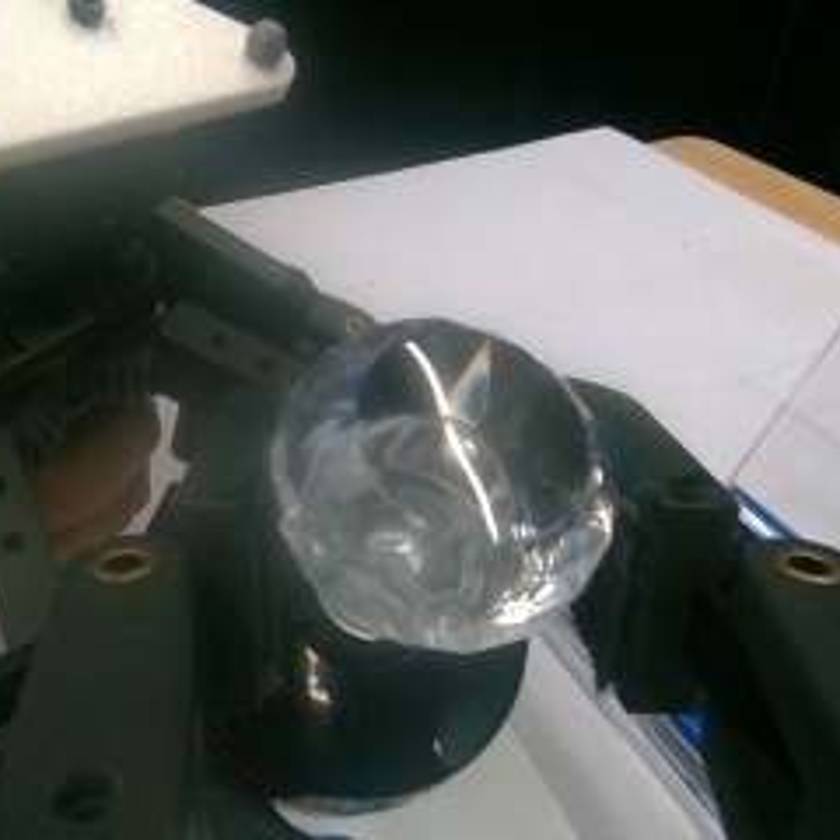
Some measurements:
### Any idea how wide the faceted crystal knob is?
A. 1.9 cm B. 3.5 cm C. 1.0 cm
B

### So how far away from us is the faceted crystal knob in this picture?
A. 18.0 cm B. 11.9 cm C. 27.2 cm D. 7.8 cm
D

